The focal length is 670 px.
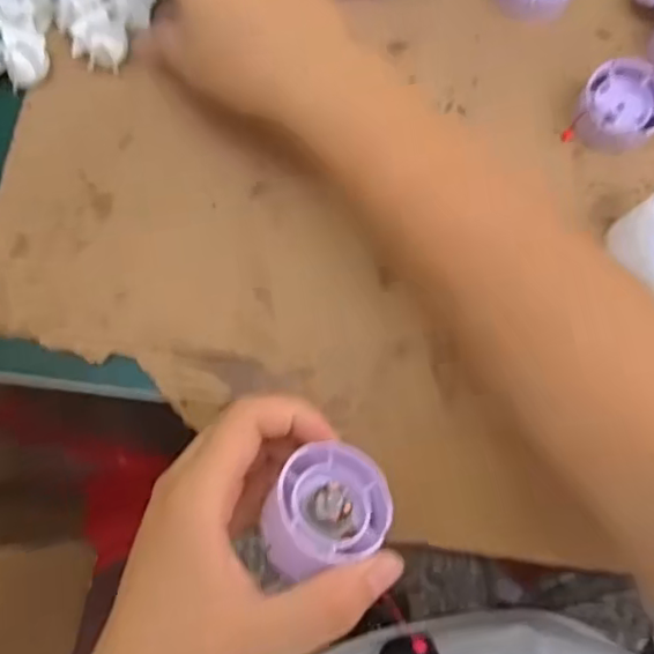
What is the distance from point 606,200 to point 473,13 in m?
0.14

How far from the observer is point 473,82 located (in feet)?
1.24

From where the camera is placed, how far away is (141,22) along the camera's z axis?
37.3cm

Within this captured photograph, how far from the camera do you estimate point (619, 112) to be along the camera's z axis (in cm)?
36.1

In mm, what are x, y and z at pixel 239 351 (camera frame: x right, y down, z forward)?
(-46, 9, 362)

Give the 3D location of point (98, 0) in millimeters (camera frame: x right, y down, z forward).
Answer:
(-135, -195, 372)

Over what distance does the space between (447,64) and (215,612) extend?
305mm

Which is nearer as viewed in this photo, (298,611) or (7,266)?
(298,611)

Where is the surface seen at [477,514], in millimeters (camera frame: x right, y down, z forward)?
(77, 91, 357)

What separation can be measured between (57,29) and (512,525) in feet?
1.23

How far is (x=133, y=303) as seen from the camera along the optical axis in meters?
0.36

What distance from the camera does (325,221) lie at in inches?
14.50

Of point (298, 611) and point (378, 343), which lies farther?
point (378, 343)

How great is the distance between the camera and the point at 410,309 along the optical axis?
14.22 inches

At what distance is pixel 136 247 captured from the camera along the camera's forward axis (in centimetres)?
36.6

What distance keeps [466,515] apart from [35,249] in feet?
0.88

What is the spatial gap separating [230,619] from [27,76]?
0.31m

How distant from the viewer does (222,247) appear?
0.37 metres

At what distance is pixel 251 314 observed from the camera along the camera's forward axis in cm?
36.4

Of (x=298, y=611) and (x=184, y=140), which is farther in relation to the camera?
(x=184, y=140)

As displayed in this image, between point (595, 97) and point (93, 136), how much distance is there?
0.952 ft
